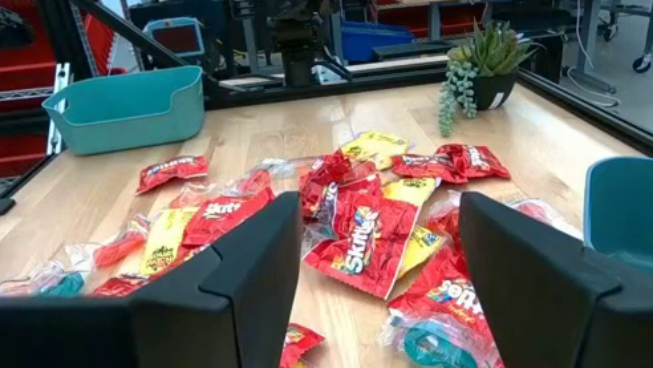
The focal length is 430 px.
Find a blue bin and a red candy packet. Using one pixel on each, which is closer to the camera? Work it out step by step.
Blue bin: pixel (117, 108), depth ≈ 65.9 cm
Red candy packet: pixel (187, 166), depth ≈ 51.2 cm
Compare the depths: 51.2 < 65.9
Answer: red candy packet
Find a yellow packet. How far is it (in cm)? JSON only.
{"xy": [170, 223], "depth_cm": 38.9}
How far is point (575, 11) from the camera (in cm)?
281.9
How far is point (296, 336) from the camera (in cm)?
27.0
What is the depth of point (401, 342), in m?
0.266
